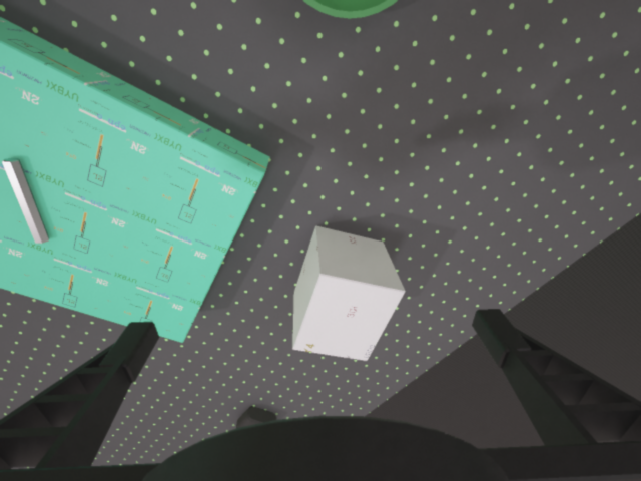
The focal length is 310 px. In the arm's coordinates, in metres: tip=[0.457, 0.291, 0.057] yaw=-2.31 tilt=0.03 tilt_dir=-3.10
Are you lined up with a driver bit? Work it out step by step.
Driver bit: at (26, 199)
Where the gripper would land: (307, 176)
Error right in the picture ~ -0.170 m
Error up in the picture ~ 0.006 m (as if seen from straight overhead; perspective puts the point's pixel below the landing spot)
Picture right, in the arm's axes = (cos(yaw), sin(yaw)) = (cos(-2.31), sin(-2.31)) = (-0.674, -0.739)
Picture up, in the arm's axes = (-sin(yaw), cos(yaw)) = (0.739, -0.674)
Move = error right * picture right + error up * picture up = -0.170 * (-0.674, -0.739) + 0.006 * (0.739, -0.674) = (0.119, 0.122) m
New position = tip + move = (0.457, 0.291) + (0.119, 0.122) = (0.576, 0.413) m
Length of the move = sqrt(0.119**2 + 0.122**2) = 0.170 m
Lined up (within 0.02 m)? 0.170 >= 0.02, so no
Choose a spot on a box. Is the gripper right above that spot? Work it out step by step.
Box: at (344, 295)
Where the gripper would land: (307, 176)
Error right in the picture ~ 0.021 m
Error up in the picture ~ -0.060 m
Picture right, in the arm's axes = (cos(yaw), sin(yaw)) = (cos(-2.31), sin(-2.31)) = (-0.674, -0.739)
Picture up, in the arm's axes = (-sin(yaw), cos(yaw)) = (0.739, -0.674)
Move = error right * picture right + error up * picture up = 0.021 * (-0.674, -0.739) + (-0.060) * (0.739, -0.674) = (-0.058, 0.025) m
New position = tip + move = (0.457, 0.291) + (-0.058, 0.025) = (0.399, 0.316) m
Length of the move = sqrt((-0.058)**2 + 0.025**2) = 0.063 m
Lined up (within 0.02 m)? 0.063 >= 0.02, so no
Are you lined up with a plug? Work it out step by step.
Plug: at (254, 417)
Where the gripper would land: (307, 176)
Error right in the picture ~ -0.073 m
Error up in the picture ~ -0.288 m
Picture right, in the arm's axes = (cos(yaw), sin(yaw)) = (cos(-2.31), sin(-2.31)) = (-0.674, -0.739)
Picture up, in the arm's axes = (-sin(yaw), cos(yaw)) = (0.739, -0.674)
Move = error right * picture right + error up * picture up = -0.073 * (-0.674, -0.739) + (-0.288) * (0.739, -0.674) = (-0.164, 0.248) m
New position = tip + move = (0.457, 0.291) + (-0.164, 0.248) = (0.293, 0.539) m
Length of the move = sqrt((-0.164)**2 + 0.248**2) = 0.297 m
Lined up (within 0.02 m)? 0.297 >= 0.02, so no
